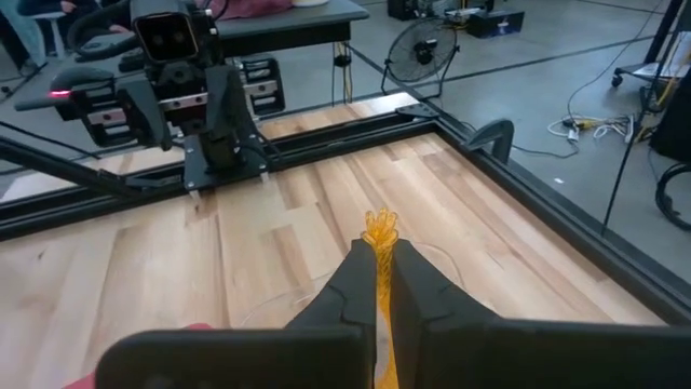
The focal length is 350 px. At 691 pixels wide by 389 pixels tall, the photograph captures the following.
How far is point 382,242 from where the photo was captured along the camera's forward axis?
0.338 ft

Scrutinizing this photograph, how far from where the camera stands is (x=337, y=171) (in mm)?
556

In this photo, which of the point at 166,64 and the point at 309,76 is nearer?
the point at 166,64

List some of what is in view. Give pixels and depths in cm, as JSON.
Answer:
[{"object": "orange spring keychain", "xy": [377, 233], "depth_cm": 10.7}]

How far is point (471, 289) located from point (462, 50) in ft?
12.19

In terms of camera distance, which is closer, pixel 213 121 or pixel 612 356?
pixel 612 356

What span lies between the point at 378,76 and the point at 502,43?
152.7 centimetres

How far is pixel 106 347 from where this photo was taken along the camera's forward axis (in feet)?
1.13

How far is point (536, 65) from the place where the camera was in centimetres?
311.7

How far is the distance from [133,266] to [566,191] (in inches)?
76.15

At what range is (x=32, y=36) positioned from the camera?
3.61 metres

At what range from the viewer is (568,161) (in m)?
1.97

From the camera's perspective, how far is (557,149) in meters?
2.06

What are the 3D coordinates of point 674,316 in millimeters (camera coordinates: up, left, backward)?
(-109, -305, -319)

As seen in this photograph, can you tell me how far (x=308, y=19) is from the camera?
77.2 cm

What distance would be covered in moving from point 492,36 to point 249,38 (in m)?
3.90

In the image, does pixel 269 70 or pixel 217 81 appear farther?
pixel 269 70

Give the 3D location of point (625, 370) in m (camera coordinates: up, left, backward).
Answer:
(-0.018, -0.030, -0.036)
